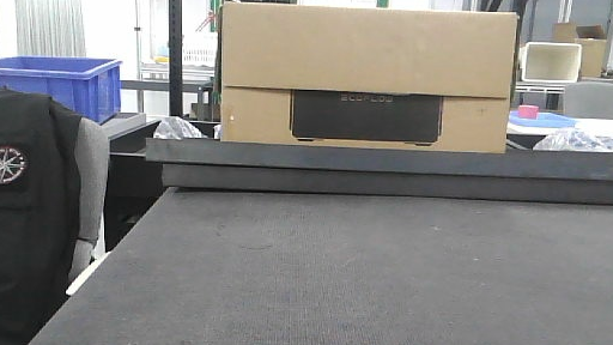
Question: Does the blue crate near (82, 83) fall inside the right half of the frame?
Answer: no

Question: If a hand at the photo's centre retreats from the blue crate near (82, 83), does it go left or right?
Answer: right

